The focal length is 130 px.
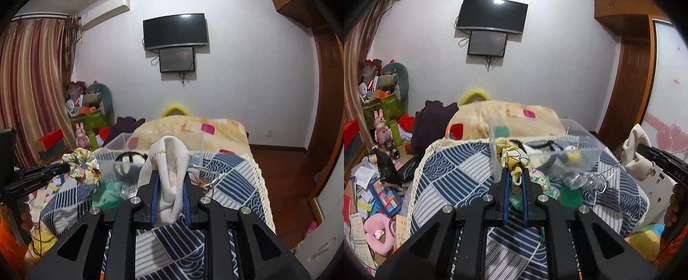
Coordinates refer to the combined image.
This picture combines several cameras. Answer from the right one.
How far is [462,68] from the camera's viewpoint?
123.2cm

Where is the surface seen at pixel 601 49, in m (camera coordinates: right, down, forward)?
(1.366, -1.428, 1.400)

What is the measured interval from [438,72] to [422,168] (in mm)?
1400

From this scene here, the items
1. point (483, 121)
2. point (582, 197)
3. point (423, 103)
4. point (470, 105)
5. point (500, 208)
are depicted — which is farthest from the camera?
point (423, 103)

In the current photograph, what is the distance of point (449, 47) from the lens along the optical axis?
1050 millimetres

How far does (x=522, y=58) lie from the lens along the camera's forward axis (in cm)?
133.4

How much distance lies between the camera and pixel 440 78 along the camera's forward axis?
121.1 cm

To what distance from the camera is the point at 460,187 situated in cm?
22.4

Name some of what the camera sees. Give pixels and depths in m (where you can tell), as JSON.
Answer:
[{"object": "floral scrunchie", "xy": [513, 157], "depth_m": 0.128}, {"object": "bedspread", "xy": [456, 172], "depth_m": 0.255}, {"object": "clear plastic bin", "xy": [583, 138]}]

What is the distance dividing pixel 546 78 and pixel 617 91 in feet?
4.389

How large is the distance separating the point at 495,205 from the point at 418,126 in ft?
2.410

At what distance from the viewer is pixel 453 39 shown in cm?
101.9

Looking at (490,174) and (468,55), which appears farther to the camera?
(468,55)

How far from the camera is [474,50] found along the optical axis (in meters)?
1.099

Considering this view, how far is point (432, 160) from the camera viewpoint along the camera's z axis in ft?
0.875

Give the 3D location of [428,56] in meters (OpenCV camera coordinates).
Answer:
(-0.994, -0.935, 1.017)

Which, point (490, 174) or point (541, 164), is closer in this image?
point (541, 164)

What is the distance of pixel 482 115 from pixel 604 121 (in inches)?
87.89
